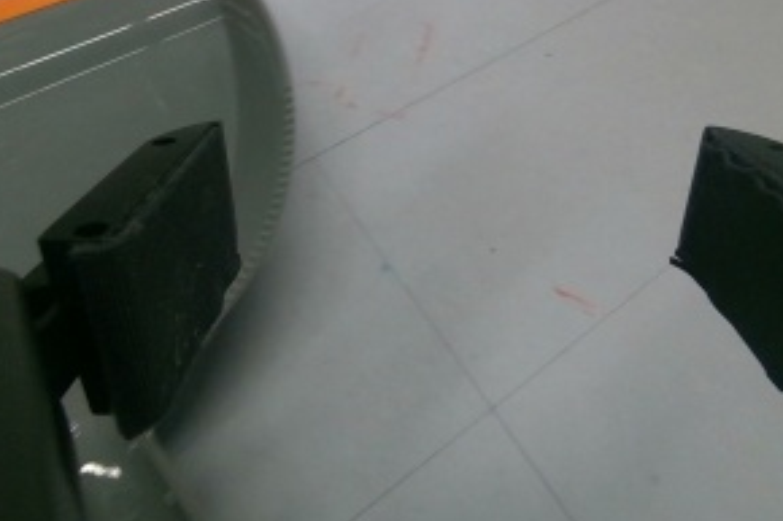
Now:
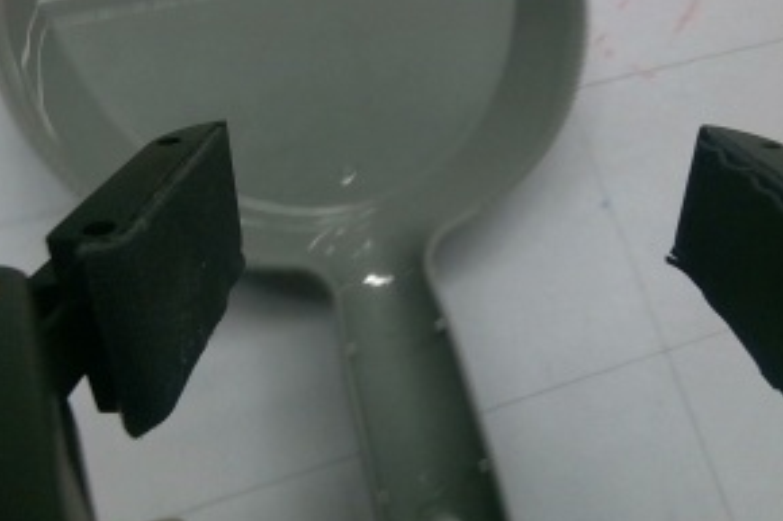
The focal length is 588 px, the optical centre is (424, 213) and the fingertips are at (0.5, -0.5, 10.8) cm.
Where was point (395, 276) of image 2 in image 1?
[120, 461]
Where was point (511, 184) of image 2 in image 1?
[255, 286]
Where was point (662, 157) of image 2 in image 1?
[436, 199]
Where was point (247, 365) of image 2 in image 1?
out of view
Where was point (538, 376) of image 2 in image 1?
[354, 495]
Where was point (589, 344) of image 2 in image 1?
[406, 433]
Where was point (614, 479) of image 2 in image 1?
out of view
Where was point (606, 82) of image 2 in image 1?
[356, 136]
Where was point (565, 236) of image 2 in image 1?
[349, 317]
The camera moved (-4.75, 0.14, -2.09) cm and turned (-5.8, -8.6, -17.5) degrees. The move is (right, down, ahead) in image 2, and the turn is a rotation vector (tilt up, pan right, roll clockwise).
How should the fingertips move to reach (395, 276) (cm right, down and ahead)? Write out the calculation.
Match in image 1: (120, 461)
Lens distortion: small
With the camera's turn undone = (120, 461) rotated by (5.8, 8.6, 17.5) degrees = (185, 301)
Disparity in x = 185 - 395 = -210 px
Pixels from centre = 185 - 424 = -239 px
Depth = (focal length * move right - pixels from centre * move ahead) / disparity = (588 * (-4.75) - (-239) * (-2.09)) / (-210) = (-2793 - 499.51) / (-210) = -3292.51 / (-210) = 15.7 cm
Right of the camera = (x - centre x) * depth / focal length = (395 - 424) * 15.7 / 588 = -0.8 cm
Down from the camera = (y - centre y) * depth / focal length = (276 - 213) * 15.7 / 588 = 1.7 cm
From the fingertips = (right, down, depth) - fingertips = (-0.8, 1.7, 15.7) - (0.5, -0.5, 10.8) = (-1.3, 2.2, 4.9) cm
Between the fingers? no
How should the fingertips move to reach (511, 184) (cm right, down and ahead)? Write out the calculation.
Match in image 1: (255, 286)
Lens distortion: small
With the camera's turn undone = (255, 286) rotated by (5.8, 8.6, 17.5) degrees = (342, 186)
Disparity in x = 342 - 511 = -169 px
Pixels from centre = 342 - 424 = -82 px
Depth = (focal length * move right - pixels from centre * move ahead) / disparity = (588 * (-4.75) - (-82) * (-2.09)) / (-169) = (-2793 - 171.38) / (-169) = -2964.38 / (-169) = 17.5 cm
Right of the camera = (x - centre x) * depth / focal length = (511 - 424) * 17.5 / 588 = 2.6 cm
Down from the camera = (y - centre y) * depth / focal length = (184 - 213) * 17.5 / 588 = -0.9 cm
From the fingertips = (right, down, depth) - fingertips = (2.6, -0.9, 17.5) - (0.5, -0.5, 10.8) = (2.1, -0.4, 6.7) cm
Between the fingers? no
